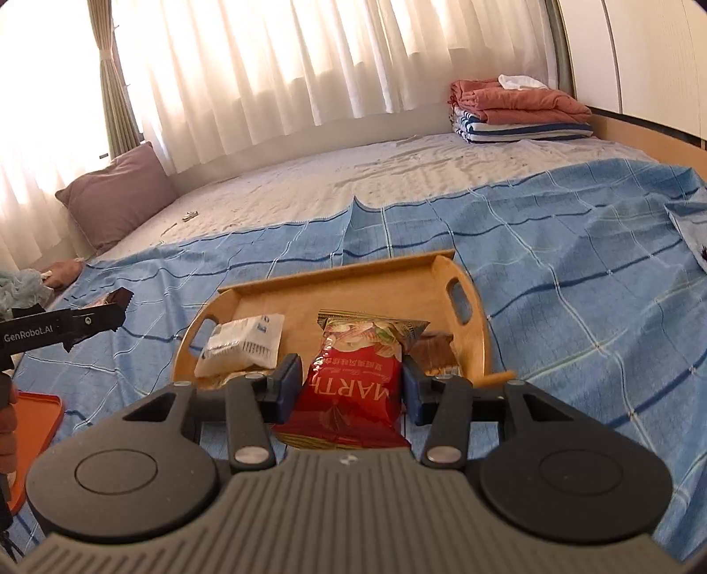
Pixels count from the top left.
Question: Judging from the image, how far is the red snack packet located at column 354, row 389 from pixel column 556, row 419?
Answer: ~2.8 inches

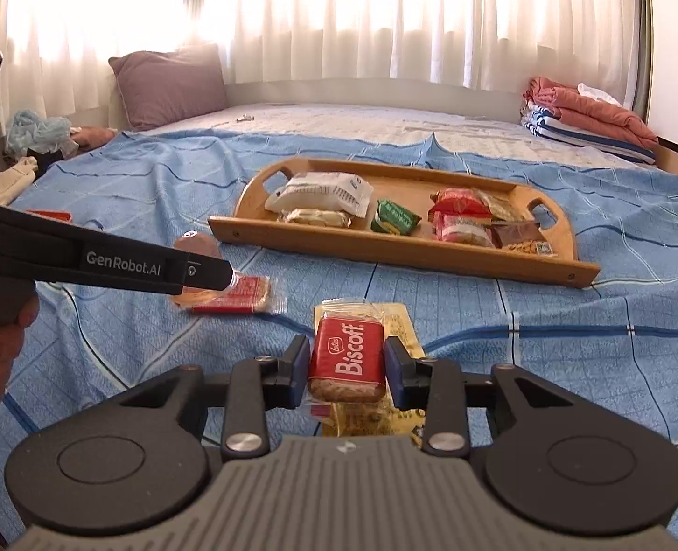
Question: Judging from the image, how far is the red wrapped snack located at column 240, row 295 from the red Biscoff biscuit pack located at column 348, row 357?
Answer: ~5.6 inches

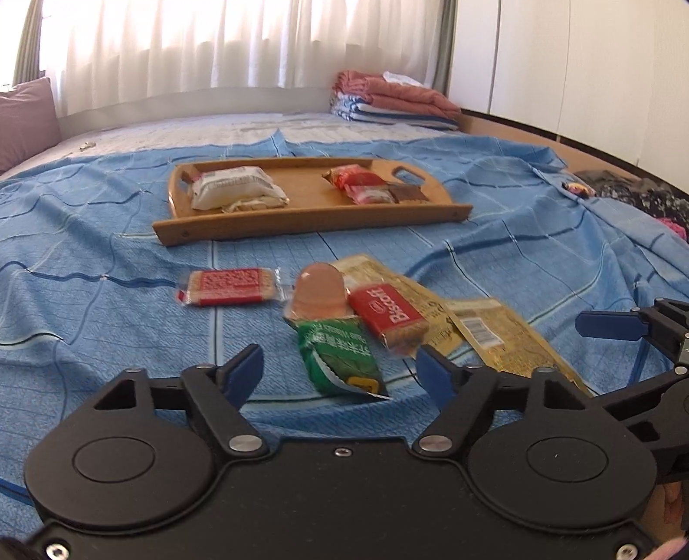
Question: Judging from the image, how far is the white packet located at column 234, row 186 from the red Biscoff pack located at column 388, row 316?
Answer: ~9.5 inches

